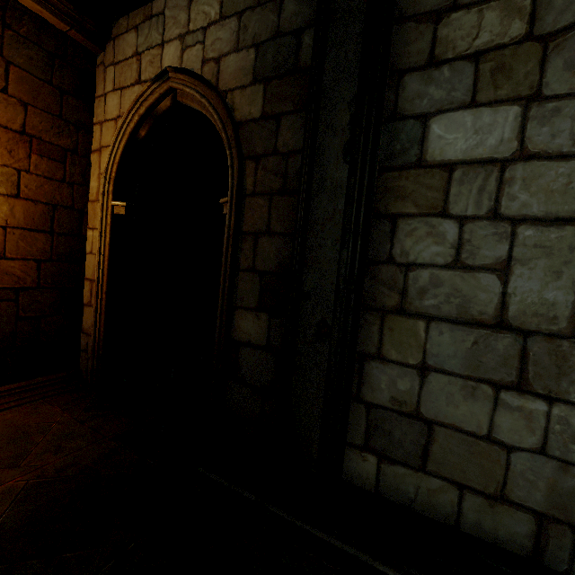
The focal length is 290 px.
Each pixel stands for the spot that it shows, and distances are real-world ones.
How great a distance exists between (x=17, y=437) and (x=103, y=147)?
3483mm

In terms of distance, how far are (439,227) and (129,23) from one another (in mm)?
4423

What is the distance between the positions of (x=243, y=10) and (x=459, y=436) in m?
4.12

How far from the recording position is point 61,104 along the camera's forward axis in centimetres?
360

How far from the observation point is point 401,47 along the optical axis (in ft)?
7.08

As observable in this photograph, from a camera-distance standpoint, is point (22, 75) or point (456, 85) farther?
point (22, 75)

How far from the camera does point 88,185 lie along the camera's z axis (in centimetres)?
396

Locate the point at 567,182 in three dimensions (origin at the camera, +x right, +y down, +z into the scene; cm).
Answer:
(169, -63, 174)

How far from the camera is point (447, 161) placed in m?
2.02

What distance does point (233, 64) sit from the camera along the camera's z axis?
2.83 metres

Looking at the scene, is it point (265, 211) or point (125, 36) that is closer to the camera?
point (265, 211)

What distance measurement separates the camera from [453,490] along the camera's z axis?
2.01m

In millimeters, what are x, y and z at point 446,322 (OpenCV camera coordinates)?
(1122, 243, 2023)

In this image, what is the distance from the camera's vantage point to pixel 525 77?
182cm

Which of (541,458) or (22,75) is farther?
(22,75)

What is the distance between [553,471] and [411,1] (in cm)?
333

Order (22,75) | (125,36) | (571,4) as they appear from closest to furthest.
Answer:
(571,4)
(22,75)
(125,36)

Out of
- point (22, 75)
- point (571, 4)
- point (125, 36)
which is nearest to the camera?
point (571, 4)

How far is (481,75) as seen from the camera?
1.93 metres

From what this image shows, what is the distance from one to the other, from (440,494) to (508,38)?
310cm

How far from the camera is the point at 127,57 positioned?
360 cm

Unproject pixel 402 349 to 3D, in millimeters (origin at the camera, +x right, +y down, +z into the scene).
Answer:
(861, 462, 2160)

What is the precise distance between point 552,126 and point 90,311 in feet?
16.7
